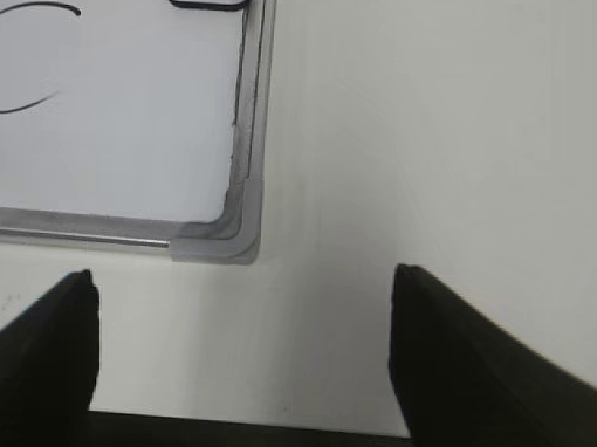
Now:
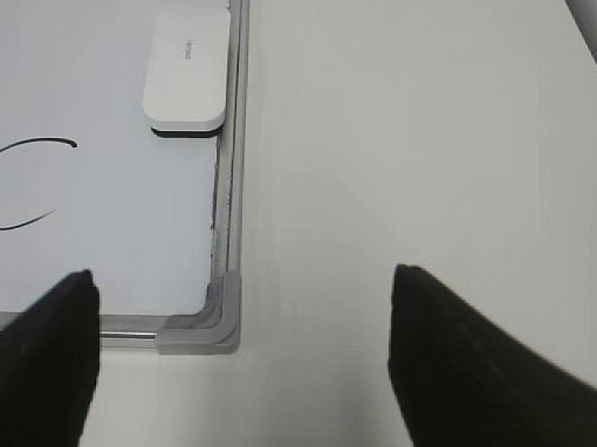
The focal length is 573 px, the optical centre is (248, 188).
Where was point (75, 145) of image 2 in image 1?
[79, 13]
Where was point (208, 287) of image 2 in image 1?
[227, 193]
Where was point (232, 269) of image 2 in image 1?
[254, 175]
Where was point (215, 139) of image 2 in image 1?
[241, 14]
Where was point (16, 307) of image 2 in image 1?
[21, 203]
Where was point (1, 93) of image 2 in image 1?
out of view
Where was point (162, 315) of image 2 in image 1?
[175, 221]
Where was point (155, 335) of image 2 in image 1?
[167, 243]
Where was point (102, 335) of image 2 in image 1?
[111, 239]
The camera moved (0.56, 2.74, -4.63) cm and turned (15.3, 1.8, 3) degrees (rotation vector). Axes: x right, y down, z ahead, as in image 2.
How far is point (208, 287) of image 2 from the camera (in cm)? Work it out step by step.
Same point in image 1: (227, 193)
Lens distortion: small
Corrected for the turn = (227, 193) rotated by (-15.3, -1.8, -3) degrees = (212, 352)
Shift in y = 352 − 287 = 65 px
Pixels from centre = 352 − 188 = 164 px
Depth = (focal length × move down − pixels from centre × move ahead) / shift = (573 × 2.74 − 164 × (-4.63)) / 65 = (1570.02 − (-759.32)) / 65 = 2329.34 / 65 = 35.8 cm
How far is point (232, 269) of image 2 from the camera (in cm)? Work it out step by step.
Same point in image 1: (254, 175)
Lens distortion: small
Corrected for the turn = (254, 175) rotated by (-15.3, -1.8, -3) degrees = (239, 331)
Shift in y = 331 − 269 = 62 px
Pixels from centre = 331 − 188 = 143 px
Depth = (focal length × move down − pixels from centre × move ahead) / shift = (573 × 2.74 − 143 × (-4.63)) / 62 = (1570.02 − (-662.09)) / 62 = 2232.11 / 62 = 36.0 cm
